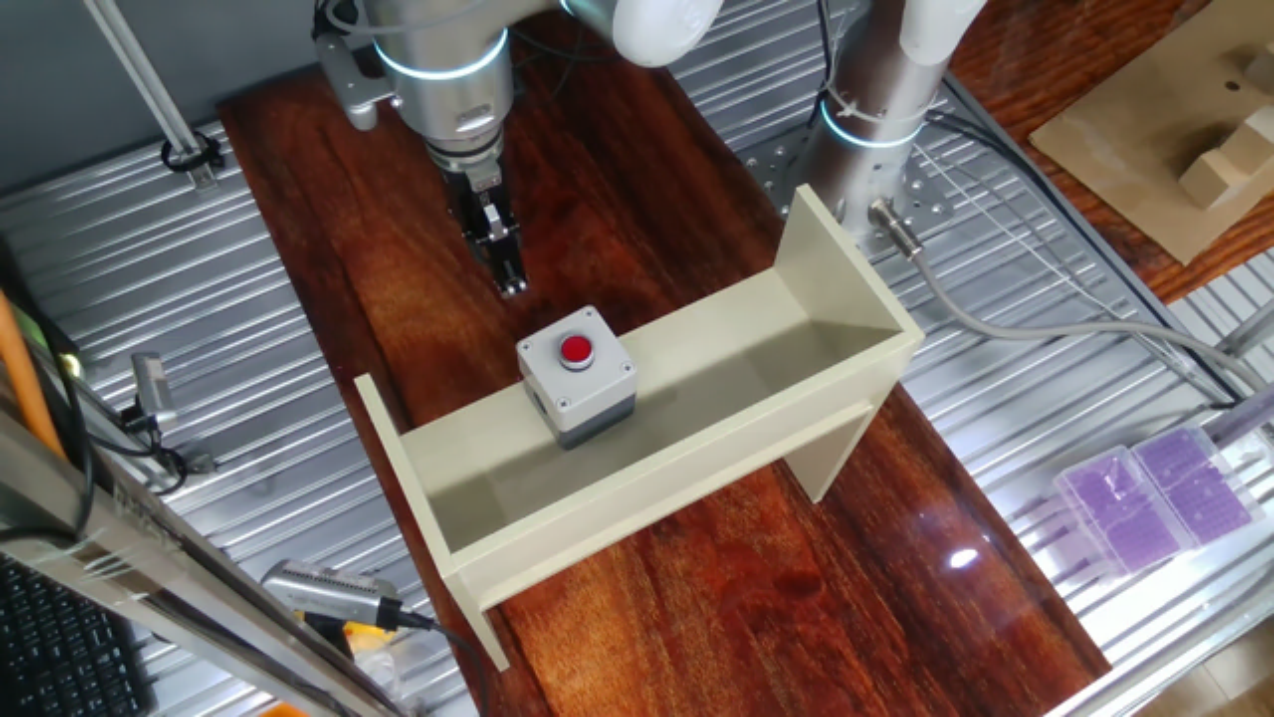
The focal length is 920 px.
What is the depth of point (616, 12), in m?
0.616
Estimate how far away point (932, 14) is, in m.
0.887
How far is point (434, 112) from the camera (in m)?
0.711
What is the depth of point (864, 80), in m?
1.002
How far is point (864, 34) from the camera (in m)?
0.971
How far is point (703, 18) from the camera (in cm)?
64.8
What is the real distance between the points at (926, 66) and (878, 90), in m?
0.055
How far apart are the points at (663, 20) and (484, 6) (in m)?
0.131
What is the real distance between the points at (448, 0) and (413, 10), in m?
0.025
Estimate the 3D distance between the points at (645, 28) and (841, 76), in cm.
47.8
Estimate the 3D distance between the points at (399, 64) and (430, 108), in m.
0.043
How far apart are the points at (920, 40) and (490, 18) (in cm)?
47.7
